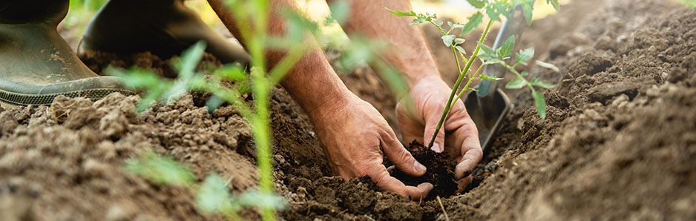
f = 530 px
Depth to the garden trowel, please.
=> about 94.5 cm
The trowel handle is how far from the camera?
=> about 89.8 cm
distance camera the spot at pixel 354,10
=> about 87.6 cm
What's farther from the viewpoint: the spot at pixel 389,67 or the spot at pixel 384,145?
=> the spot at pixel 389,67
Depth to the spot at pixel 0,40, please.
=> about 79.1 cm
